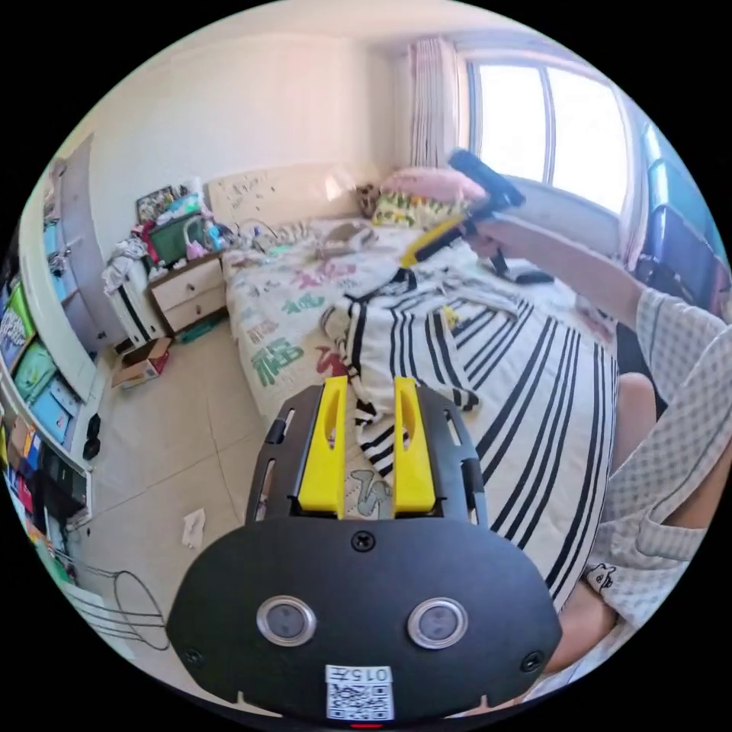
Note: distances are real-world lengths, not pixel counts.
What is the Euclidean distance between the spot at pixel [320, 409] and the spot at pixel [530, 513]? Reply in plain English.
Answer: It's about 22.8cm.
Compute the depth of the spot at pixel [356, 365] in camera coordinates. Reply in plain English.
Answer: 30.5cm from the camera.
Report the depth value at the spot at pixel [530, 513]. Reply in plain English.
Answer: The camera is 14.9cm from the spot at pixel [530, 513].
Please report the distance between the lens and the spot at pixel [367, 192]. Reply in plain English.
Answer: Depth: 161.7cm.
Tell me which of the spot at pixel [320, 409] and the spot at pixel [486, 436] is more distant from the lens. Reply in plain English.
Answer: The more distant is the spot at pixel [486, 436].
